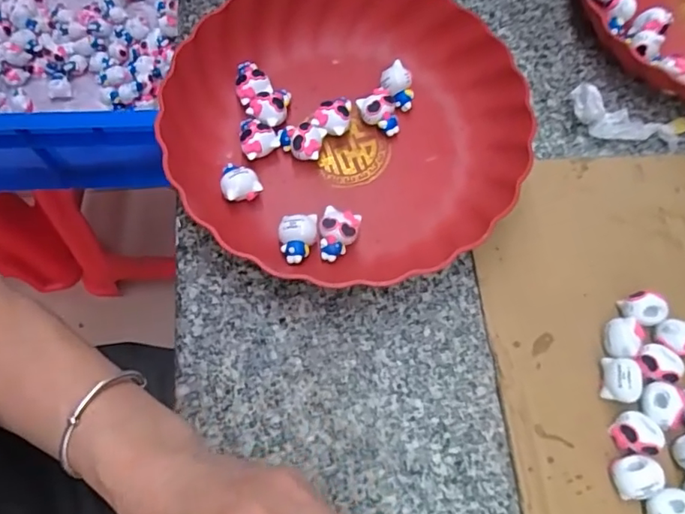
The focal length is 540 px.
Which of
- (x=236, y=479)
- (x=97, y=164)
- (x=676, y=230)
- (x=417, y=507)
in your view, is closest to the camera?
(x=236, y=479)

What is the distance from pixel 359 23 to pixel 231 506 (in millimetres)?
346

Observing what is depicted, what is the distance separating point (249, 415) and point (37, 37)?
1.880ft

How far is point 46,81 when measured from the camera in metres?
0.644

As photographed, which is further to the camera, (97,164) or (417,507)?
(97,164)

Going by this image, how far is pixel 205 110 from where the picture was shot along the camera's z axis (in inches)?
15.12

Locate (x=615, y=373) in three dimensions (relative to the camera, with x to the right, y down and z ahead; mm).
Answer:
(163, 70, 328)

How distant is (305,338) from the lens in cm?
34.9

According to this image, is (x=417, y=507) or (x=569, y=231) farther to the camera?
(x=569, y=231)

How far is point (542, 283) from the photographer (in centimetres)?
36.9

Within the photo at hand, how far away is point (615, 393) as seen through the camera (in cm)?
32.7

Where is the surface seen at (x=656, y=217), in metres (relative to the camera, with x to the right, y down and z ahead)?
(0.226, -0.029, 0.393)

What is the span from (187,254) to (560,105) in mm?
308

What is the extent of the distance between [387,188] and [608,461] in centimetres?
22.0

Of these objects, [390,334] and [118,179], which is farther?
[118,179]

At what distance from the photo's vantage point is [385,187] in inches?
15.29

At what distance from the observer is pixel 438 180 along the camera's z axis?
39.2 cm

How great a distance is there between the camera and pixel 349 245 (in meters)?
0.364

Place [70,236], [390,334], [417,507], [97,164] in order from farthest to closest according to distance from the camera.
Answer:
[70,236]
[97,164]
[390,334]
[417,507]

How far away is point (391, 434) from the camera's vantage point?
332 millimetres

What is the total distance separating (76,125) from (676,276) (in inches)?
20.87

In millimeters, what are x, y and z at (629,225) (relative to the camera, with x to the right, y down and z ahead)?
(204, -22, 389)

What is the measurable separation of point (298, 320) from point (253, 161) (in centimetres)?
11.9
